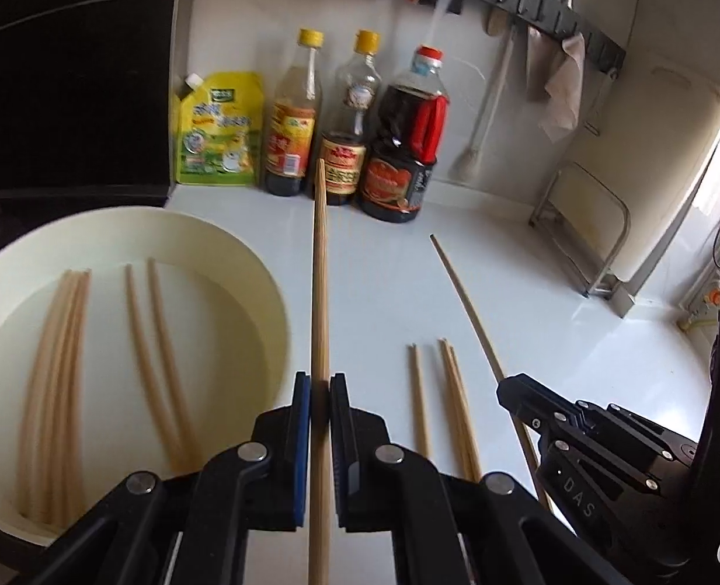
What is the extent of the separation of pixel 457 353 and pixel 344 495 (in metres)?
0.308

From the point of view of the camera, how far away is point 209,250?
0.294 metres

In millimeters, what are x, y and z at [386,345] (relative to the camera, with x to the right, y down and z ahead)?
(26, 51, 343)

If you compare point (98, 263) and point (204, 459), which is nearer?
point (204, 459)

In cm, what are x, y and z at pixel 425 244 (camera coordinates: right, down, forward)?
(9.4, -6.7, 49.9)

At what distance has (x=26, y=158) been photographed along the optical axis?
1.113ft

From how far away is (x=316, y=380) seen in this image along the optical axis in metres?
0.122

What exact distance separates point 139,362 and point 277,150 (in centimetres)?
34.2

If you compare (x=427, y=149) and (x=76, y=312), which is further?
(x=427, y=149)

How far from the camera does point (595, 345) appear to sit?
0.436 metres

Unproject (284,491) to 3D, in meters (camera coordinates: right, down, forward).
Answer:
(-0.015, 0.043, 0.067)

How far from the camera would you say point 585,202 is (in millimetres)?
528

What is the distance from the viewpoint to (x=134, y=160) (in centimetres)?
40.3

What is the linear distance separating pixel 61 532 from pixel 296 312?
0.921 ft

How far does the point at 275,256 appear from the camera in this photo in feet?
1.311

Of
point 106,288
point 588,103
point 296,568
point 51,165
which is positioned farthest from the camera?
point 588,103

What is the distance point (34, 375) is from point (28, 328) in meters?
0.055

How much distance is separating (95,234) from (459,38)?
0.554m

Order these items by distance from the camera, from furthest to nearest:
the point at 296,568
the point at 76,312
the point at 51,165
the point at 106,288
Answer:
the point at 51,165 > the point at 106,288 > the point at 76,312 > the point at 296,568

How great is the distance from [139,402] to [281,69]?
0.464 m

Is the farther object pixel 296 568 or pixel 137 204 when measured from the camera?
pixel 137 204

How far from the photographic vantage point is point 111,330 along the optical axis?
0.239m

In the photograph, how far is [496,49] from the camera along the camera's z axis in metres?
0.446
